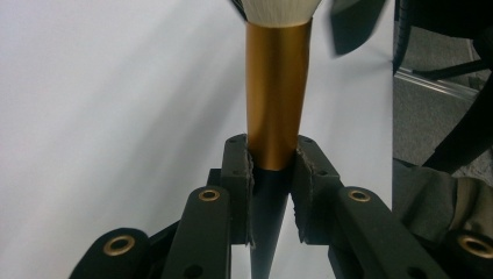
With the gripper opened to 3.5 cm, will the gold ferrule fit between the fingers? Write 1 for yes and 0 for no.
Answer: 1
